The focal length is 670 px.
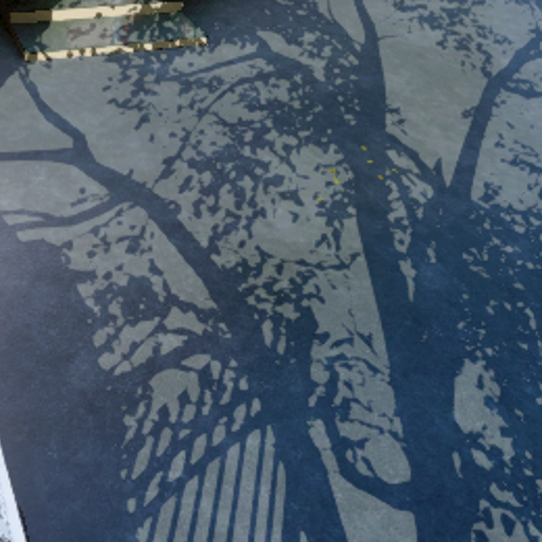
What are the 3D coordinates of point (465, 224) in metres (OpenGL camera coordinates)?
(2.21, 0.60, -8.43)

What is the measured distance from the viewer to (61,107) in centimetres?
843

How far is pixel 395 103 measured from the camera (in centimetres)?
1035

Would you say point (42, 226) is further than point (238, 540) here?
Yes

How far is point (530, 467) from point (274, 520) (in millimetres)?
2254

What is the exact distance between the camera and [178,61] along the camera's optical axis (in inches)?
394

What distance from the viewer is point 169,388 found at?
572cm

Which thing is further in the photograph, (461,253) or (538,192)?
(538,192)

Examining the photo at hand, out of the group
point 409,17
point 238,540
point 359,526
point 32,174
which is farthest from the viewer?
point 409,17

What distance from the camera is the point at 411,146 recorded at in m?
9.50

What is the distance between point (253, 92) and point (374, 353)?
4.78 m

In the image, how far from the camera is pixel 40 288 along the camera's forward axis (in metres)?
6.13

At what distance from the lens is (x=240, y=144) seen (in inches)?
341

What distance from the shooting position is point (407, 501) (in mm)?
5571

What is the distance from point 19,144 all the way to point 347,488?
5.26 m

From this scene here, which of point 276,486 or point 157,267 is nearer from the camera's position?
point 276,486

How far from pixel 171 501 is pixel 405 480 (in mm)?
1862

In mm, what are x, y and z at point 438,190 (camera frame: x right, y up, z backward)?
(2011, 1049, -8829)

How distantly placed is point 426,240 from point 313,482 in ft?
11.6

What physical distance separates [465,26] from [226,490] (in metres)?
11.0

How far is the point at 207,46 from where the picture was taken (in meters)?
10.6

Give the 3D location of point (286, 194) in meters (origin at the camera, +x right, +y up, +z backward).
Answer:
(0.14, 0.93, -8.08)

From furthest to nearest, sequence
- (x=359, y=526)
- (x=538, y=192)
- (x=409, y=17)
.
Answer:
(x=409, y=17), (x=538, y=192), (x=359, y=526)
